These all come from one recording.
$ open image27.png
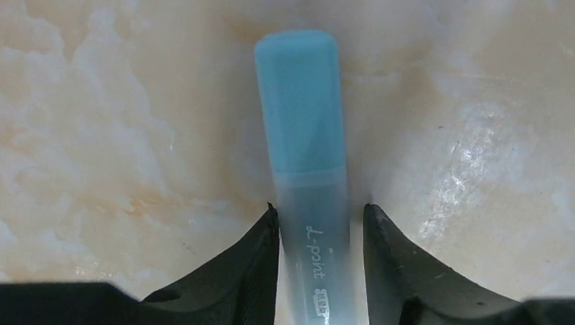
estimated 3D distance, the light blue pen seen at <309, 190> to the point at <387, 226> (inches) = 1
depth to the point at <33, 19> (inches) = 5
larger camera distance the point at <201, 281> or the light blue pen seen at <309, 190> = light blue pen seen at <309, 190>
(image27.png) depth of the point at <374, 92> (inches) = 5
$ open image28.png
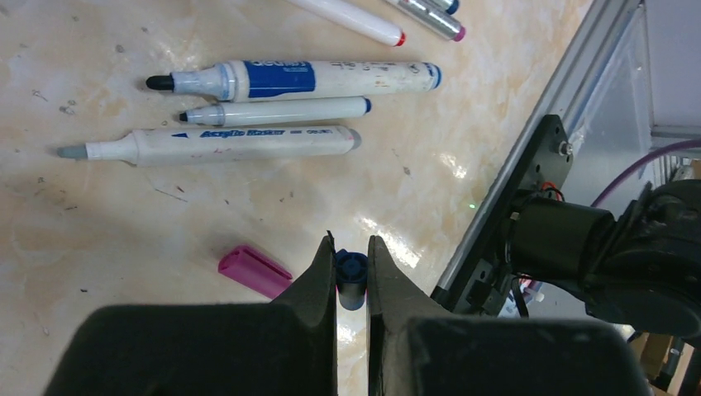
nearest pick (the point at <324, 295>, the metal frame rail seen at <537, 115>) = point at <324, 295>
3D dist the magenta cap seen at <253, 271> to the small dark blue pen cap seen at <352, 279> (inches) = 2
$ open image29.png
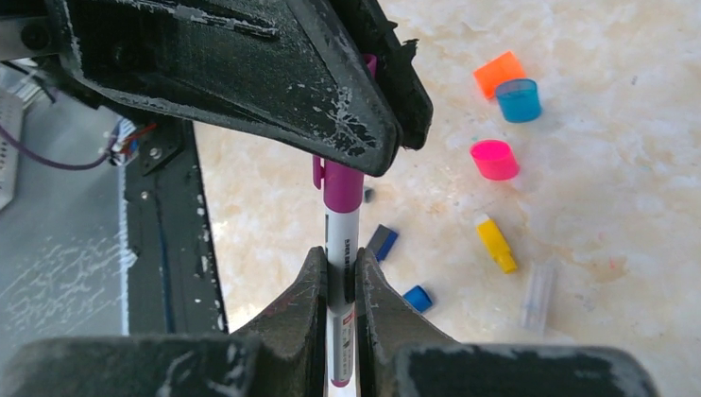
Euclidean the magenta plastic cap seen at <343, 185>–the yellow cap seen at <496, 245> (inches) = 7
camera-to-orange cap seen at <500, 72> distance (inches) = 12
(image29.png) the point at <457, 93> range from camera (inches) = 13
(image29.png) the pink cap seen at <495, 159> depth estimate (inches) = 10
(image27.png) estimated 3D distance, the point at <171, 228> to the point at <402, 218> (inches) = 3
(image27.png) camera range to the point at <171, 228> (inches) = 6
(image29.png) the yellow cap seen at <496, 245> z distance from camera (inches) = 10
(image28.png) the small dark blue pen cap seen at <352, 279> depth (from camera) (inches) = 5
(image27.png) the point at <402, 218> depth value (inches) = 6
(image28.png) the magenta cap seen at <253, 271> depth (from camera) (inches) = 6
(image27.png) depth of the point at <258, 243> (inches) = 4
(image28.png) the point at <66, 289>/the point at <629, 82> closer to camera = point at <66, 289>
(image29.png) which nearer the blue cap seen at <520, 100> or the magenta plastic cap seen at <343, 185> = magenta plastic cap
